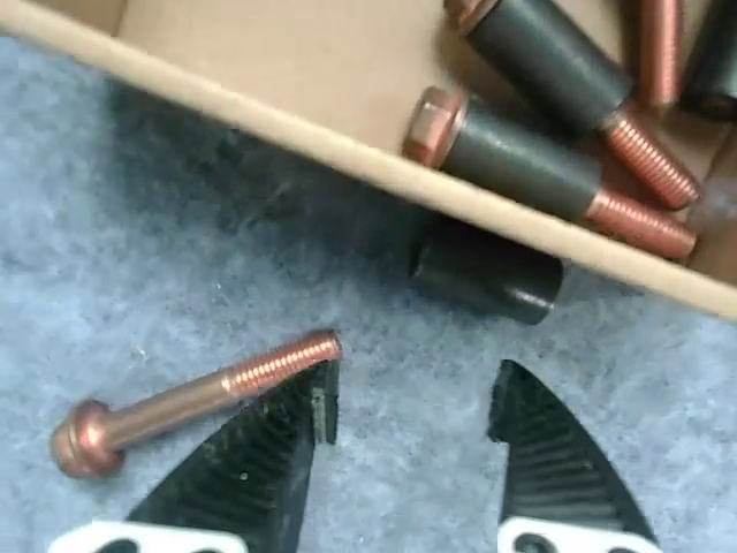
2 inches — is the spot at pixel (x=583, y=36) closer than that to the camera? no
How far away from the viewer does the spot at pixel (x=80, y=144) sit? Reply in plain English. Judging by eye, the spot at pixel (x=80, y=144) is 5.1 inches from the camera.
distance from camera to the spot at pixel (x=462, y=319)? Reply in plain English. Relative to the camera, the spot at pixel (x=462, y=319) sits at a depth of 5.4 inches.
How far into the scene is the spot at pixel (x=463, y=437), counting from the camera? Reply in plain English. From the lens, the spot at pixel (x=463, y=437) is about 5.6 inches away.
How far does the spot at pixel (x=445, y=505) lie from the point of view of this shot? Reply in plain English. The spot at pixel (x=445, y=505) has a depth from the camera of 5.7 inches.
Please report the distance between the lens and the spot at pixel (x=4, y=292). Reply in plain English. The distance from the camera to the spot at pixel (x=4, y=292) comes out to 5.3 inches.
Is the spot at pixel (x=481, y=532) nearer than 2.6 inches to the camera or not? no
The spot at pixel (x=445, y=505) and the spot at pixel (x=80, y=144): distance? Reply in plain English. The 3D distance between the spot at pixel (x=445, y=505) and the spot at pixel (x=80, y=144) comes to 5.3 inches.
